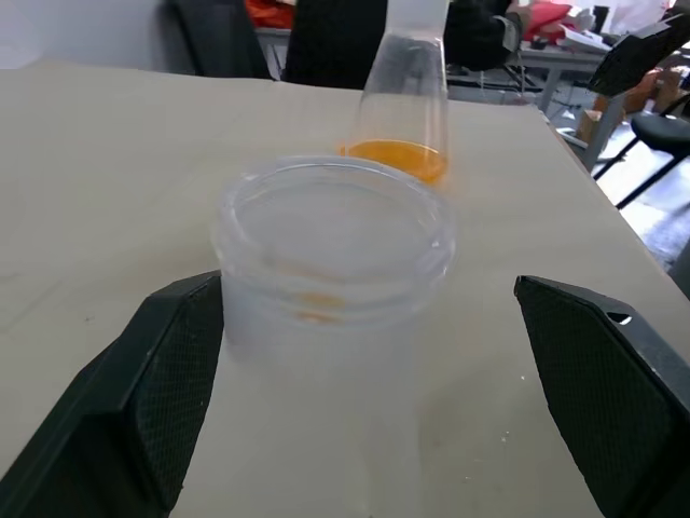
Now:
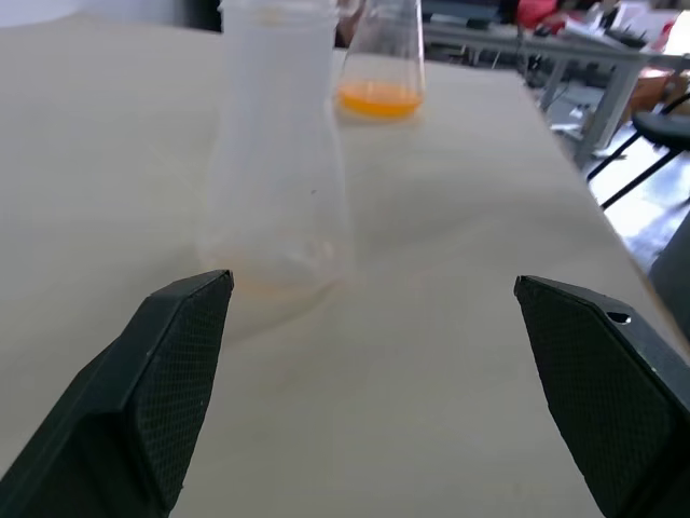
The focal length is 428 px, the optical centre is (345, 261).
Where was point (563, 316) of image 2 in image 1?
on the gripper
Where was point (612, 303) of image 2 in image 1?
on the gripper
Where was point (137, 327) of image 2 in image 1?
on the gripper
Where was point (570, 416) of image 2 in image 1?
on the gripper
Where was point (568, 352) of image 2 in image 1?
on the gripper
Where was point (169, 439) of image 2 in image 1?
on the gripper
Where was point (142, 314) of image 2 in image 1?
on the gripper
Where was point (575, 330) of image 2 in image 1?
on the gripper
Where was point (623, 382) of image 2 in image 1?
on the gripper
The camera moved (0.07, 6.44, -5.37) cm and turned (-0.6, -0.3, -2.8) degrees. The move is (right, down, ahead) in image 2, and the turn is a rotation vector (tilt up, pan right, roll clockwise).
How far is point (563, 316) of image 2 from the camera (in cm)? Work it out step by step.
In image 1: it moves with the camera, so can't triangulate
Depth ≈ 8.4 cm
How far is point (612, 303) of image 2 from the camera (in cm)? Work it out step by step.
In image 1: it moves with the camera, so can't triangulate
Depth ≈ 7.7 cm
